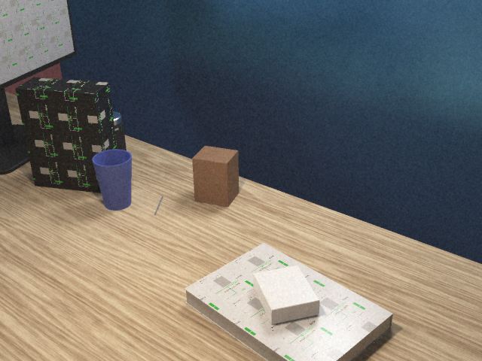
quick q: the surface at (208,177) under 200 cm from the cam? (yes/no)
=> Yes.
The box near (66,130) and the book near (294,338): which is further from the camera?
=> The box.
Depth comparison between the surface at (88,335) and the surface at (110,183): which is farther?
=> The surface at (110,183).
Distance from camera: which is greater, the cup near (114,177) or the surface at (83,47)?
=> The surface at (83,47).
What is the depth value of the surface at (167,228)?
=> 109.8 cm.
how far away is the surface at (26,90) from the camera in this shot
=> 114.2 cm.
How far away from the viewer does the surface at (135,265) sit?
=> 100.2 cm.
